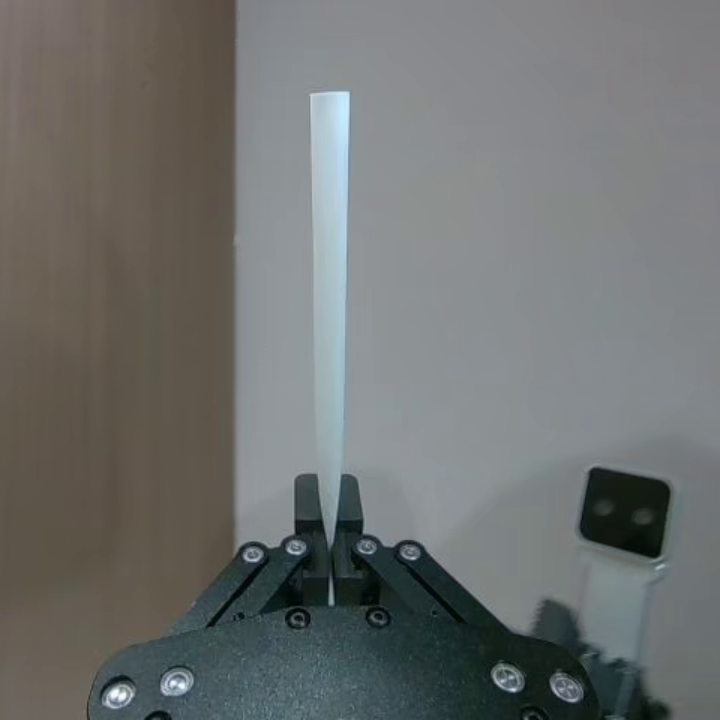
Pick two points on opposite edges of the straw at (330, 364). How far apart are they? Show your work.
Actual size ≈ 11.7 cm
Opposite edges: (330, 92), (330, 551)
Size in pixels = 551 − 92 = 459 px
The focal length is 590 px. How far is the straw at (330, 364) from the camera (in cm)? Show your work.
Distance = focal length × actual size ÷ size in pixels = 590 × 11.7 ÷ 459 = 15.0 cm
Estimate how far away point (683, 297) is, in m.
0.536
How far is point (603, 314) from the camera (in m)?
0.569
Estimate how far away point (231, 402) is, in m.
0.840
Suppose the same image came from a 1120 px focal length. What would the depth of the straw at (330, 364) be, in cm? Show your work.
Distance = focal length × actual size ÷ size in pixels = 1120 × 11.7 ÷ 459 = 28.5 cm
